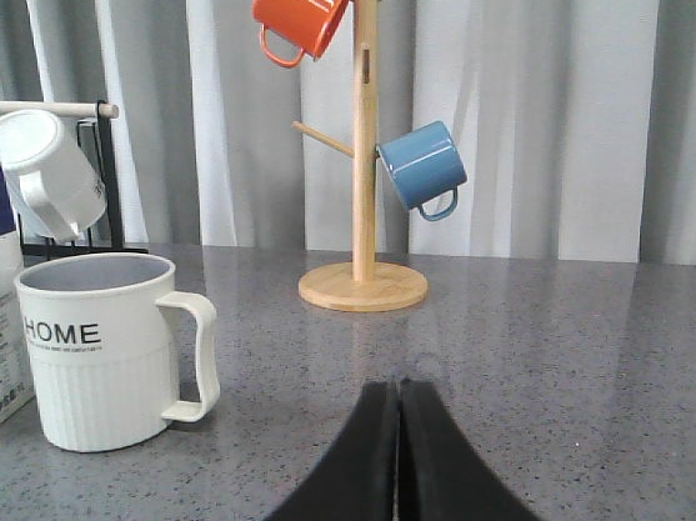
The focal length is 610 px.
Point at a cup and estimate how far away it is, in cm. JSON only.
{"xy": [99, 349], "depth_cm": 33.1}
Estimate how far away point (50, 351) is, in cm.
33.0
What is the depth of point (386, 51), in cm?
72.7
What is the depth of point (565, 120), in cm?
71.6
